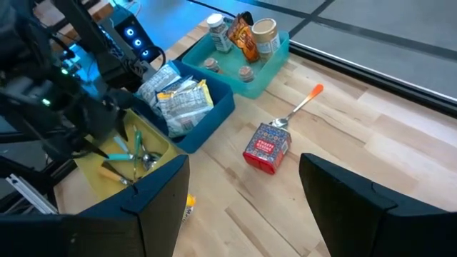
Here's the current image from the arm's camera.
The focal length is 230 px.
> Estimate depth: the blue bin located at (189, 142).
Around 51.5 centimeters
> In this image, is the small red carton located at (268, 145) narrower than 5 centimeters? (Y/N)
N
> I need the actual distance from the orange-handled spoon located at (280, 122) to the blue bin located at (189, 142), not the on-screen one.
Around 20.4 centimeters
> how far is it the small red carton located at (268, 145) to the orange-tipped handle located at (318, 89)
Around 19.6 centimeters
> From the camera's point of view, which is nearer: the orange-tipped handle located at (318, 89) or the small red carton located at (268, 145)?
The small red carton
